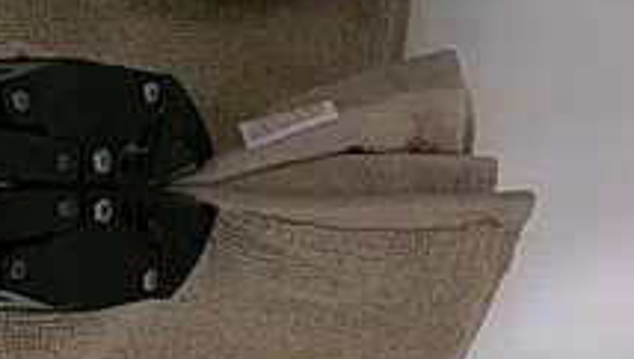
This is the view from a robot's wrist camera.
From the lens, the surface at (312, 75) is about 274 mm away.
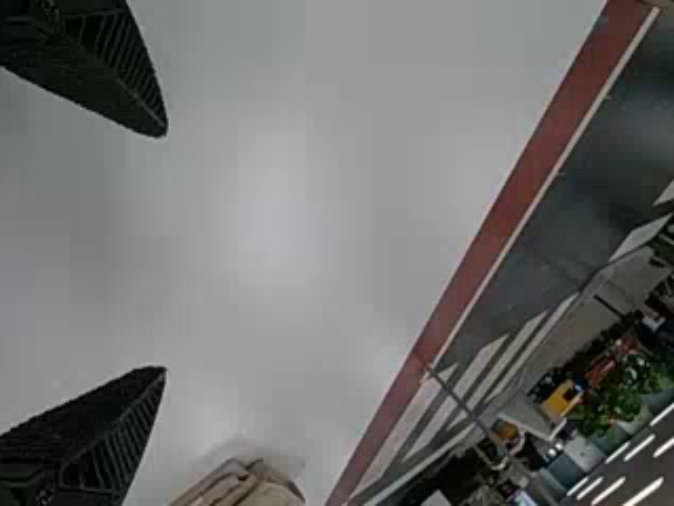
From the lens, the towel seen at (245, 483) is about 553 mm away.
